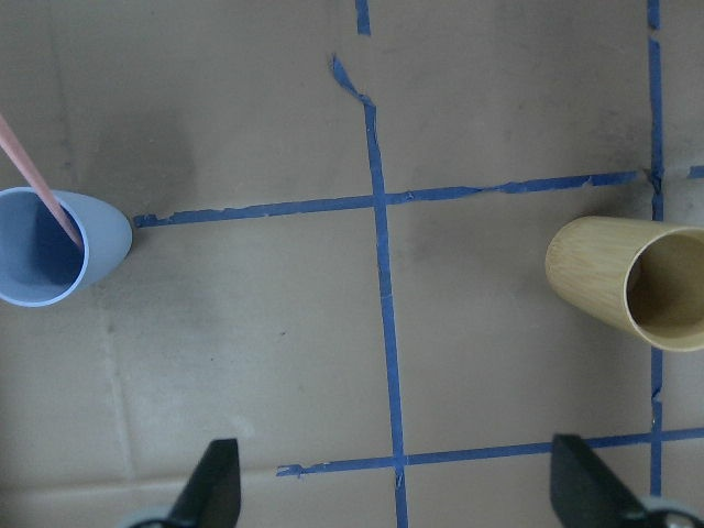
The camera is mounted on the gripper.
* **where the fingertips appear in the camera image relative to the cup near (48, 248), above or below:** below
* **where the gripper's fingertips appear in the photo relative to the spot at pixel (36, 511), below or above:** above
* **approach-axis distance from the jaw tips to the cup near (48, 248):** 244mm
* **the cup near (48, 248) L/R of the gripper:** left
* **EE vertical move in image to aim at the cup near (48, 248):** up
